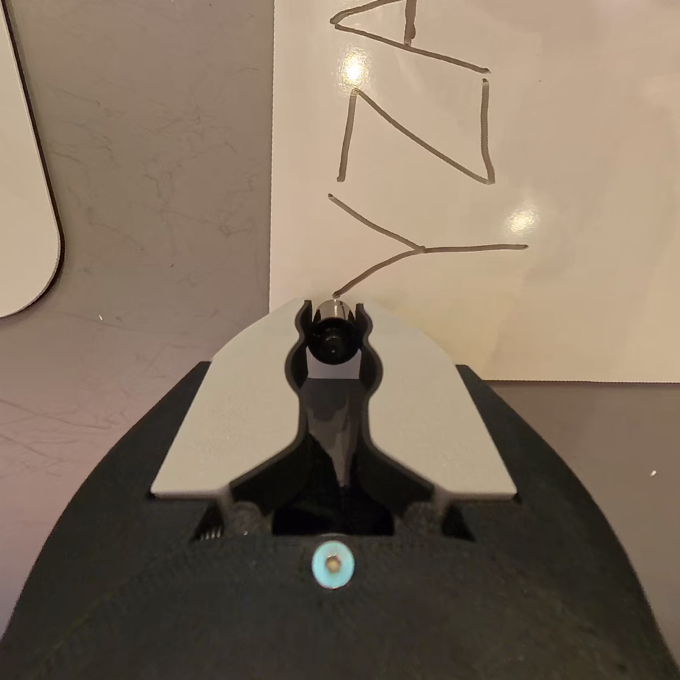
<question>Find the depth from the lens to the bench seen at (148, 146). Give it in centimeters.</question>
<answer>~14.4 cm</answer>
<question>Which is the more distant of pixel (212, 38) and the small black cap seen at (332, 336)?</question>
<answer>Pixel (212, 38)</answer>
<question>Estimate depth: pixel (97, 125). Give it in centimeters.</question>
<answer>~14.3 cm</answer>
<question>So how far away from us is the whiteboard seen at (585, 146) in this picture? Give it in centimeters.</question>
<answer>~15.1 cm</answer>
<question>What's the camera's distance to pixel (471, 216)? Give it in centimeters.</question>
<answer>~15.0 cm</answer>
